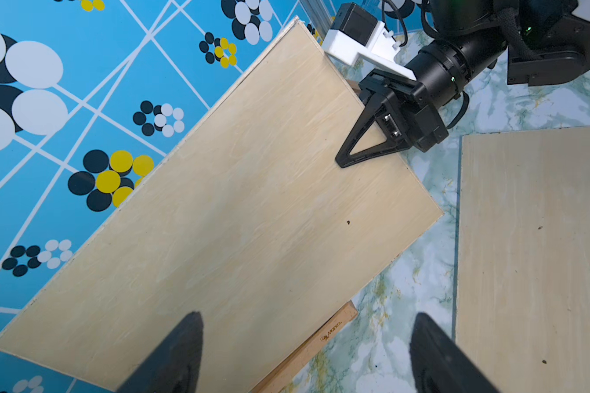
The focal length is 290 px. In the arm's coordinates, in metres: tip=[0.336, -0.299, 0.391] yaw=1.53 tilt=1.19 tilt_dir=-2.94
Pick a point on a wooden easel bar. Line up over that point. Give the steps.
Wooden easel bar: pixel (304, 355)
Spot straight below the gripper: (458, 381)
Error right in the image ≈ -0.204 m
Error up in the image ≈ 0.035 m
Image right, in the arm's axes = (cos(yaw), sin(yaw)) = (cos(1.53), sin(1.53)) = (0.041, 0.999)
Image up, in the arm's axes = (-sin(yaw), cos(yaw)) = (-0.999, 0.041)
Move = error right × image right + error up × image up = -0.204 × (0.041, 0.999) + 0.035 × (-0.999, 0.041) = (-0.043, -0.202) m
New position = tip + move = (0.336, -0.299) + (-0.043, -0.202) = (0.293, -0.501) m
Distance to move = √((-0.043)² + (-0.202)²) = 0.207 m
Lined up already (within 0.02 m)? 0.207 ≥ 0.02, so no
